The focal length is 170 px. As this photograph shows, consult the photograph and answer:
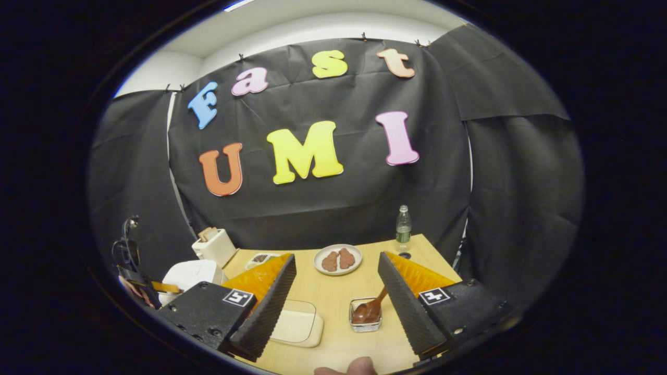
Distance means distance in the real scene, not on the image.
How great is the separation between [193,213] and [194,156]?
0.416 metres

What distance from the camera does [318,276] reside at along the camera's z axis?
0.558 metres

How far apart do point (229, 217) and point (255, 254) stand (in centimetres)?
29.3

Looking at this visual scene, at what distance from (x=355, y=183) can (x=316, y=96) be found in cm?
56.5

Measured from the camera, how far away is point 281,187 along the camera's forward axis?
821 mm

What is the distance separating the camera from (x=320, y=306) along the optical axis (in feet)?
1.306

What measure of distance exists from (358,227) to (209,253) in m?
0.754

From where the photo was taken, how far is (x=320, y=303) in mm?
410

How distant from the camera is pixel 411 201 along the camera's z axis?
0.807m

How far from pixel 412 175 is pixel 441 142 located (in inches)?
11.25

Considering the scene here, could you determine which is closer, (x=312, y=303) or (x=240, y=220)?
(x=312, y=303)

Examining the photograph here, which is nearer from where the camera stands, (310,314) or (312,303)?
(310,314)

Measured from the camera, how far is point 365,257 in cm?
64.0

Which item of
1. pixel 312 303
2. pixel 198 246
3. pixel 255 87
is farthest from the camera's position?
pixel 255 87

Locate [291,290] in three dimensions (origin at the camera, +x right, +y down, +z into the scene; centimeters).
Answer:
(-15.4, 40.1, 48.5)

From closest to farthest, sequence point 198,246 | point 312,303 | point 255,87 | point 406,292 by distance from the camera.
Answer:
1. point 406,292
2. point 312,303
3. point 198,246
4. point 255,87

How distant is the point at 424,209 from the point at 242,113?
116.2cm

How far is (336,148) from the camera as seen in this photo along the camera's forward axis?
800 mm

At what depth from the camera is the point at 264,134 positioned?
2.558 feet

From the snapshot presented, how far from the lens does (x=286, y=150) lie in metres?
0.805

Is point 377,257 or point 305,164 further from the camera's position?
point 305,164

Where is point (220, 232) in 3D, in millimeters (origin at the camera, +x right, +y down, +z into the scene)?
(-590, 239, 692)

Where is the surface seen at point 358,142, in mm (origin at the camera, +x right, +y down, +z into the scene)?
(116, -267, 790)
